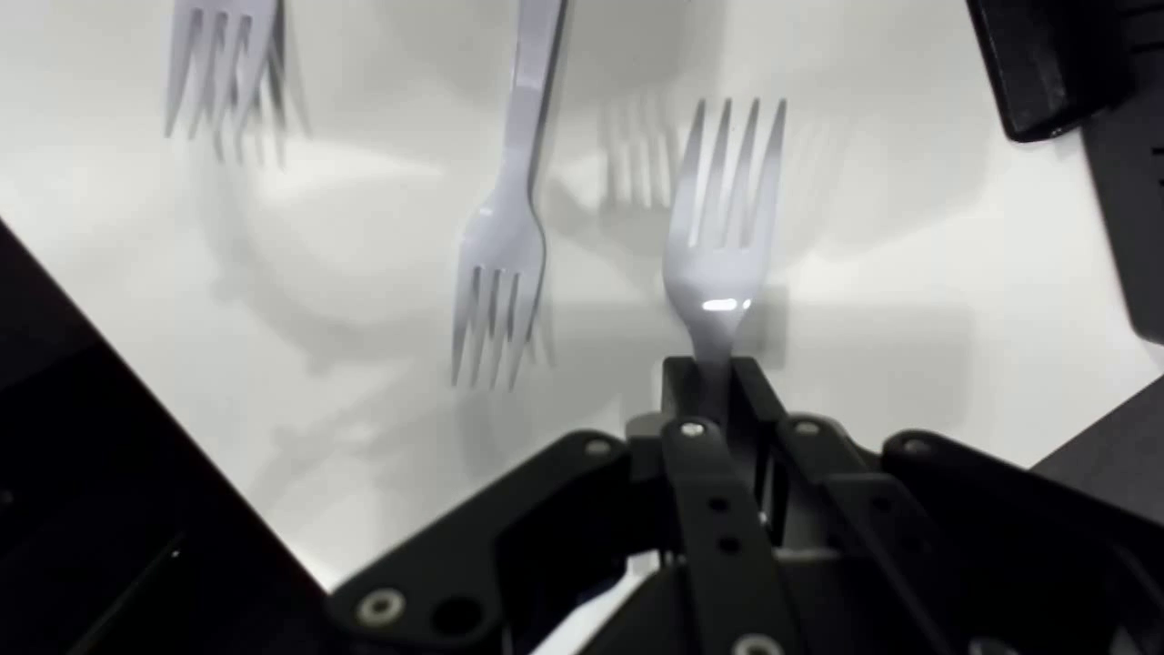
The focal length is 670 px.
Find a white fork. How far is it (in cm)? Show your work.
Location: (240, 30)
Opposite edges: (169, 63), (263, 71)
Apparent size = √((263 - 169)² + (71 - 63)²) = 94 px
True size ≈ 2.4 cm
Depth = focal length × true size / apparent size = 670 × 2.4 / 94 = 17.1 cm
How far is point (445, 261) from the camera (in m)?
0.199
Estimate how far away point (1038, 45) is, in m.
0.186
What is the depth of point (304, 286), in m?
0.197
